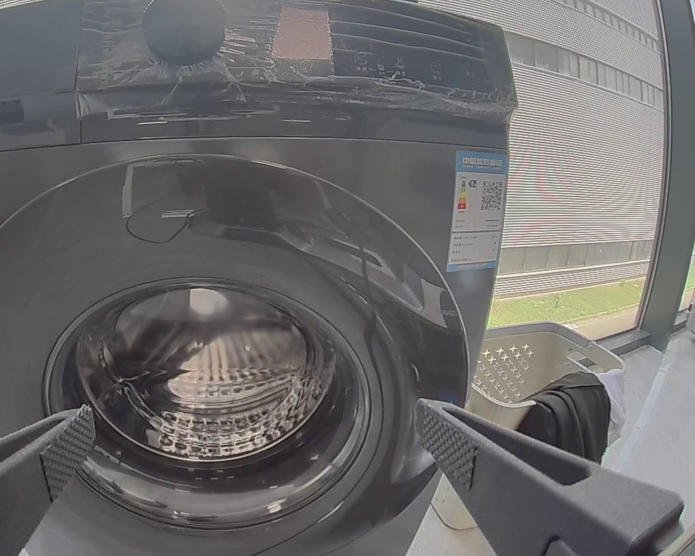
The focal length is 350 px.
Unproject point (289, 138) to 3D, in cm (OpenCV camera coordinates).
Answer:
(-4.0, -10.2, 24.1)

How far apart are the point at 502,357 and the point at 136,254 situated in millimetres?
844

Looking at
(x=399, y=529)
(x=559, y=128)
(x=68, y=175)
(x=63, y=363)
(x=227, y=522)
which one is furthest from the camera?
(x=559, y=128)

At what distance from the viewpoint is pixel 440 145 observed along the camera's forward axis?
28.9 cm

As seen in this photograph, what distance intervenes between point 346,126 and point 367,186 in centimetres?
5.2

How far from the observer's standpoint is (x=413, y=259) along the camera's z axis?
265 mm

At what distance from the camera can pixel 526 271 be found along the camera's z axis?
1.236m

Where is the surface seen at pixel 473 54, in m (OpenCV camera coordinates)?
(0.124, -0.192, 0.276)

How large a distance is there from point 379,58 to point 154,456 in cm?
50.2

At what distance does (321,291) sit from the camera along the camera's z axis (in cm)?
26.6

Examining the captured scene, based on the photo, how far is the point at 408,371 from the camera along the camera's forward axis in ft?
1.037

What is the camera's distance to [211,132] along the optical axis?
8.60 inches

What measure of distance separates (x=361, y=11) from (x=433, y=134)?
0.383ft

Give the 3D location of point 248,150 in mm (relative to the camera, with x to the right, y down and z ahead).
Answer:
(-69, -92, 234)

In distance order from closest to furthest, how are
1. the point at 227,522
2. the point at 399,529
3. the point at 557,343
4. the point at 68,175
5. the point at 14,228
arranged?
the point at 14,228 → the point at 68,175 → the point at 227,522 → the point at 399,529 → the point at 557,343

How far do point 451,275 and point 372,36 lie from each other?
0.728 ft

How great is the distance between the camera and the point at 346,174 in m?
0.268

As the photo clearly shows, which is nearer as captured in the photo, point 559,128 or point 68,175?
point 68,175

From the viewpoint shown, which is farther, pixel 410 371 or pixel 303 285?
pixel 410 371

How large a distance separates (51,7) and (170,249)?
0.215m

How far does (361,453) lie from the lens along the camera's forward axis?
1.156 feet

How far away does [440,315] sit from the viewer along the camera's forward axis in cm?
29.2

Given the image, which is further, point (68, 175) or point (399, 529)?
point (399, 529)
